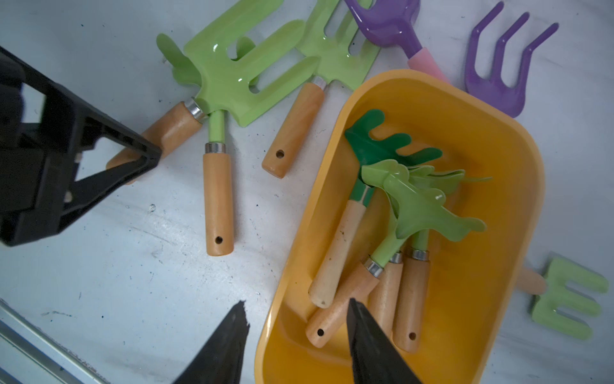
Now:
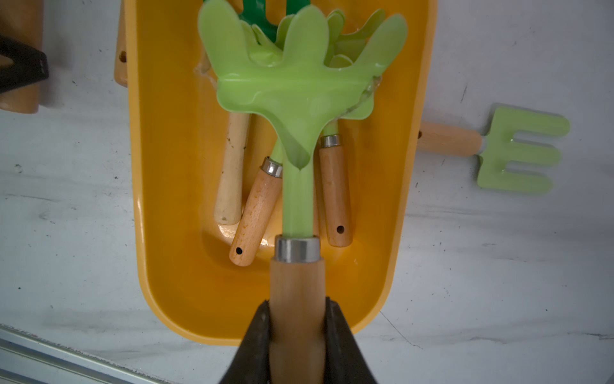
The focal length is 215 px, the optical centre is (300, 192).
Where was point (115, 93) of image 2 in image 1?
[258, 169]
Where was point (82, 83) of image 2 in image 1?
[235, 154]
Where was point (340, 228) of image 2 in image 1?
[412, 335]
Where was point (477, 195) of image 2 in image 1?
[529, 326]
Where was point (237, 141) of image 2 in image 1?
[350, 236]
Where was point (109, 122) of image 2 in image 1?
[243, 190]
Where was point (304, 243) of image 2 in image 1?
moved
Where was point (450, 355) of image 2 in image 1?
out of view
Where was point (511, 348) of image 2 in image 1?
out of view
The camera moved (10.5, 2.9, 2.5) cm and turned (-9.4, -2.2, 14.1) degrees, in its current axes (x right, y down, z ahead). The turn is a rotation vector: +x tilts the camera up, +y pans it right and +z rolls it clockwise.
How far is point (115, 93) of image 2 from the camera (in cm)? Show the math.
Same point in image 1: (258, 169)
Lens distortion: small, but non-square pixels can throw off triangulation
Estimated depth ≈ 16.7 cm
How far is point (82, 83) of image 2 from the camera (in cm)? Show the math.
Same point in image 1: (235, 154)
Lens distortion: small, but non-square pixels can throw off triangulation
Estimated depth ≈ 16.4 cm
